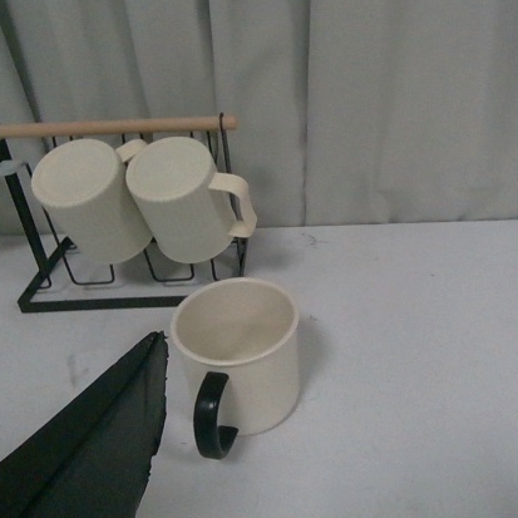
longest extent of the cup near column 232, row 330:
11.8 cm
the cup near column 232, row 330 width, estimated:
7.6 cm
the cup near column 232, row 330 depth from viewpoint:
42.8 cm
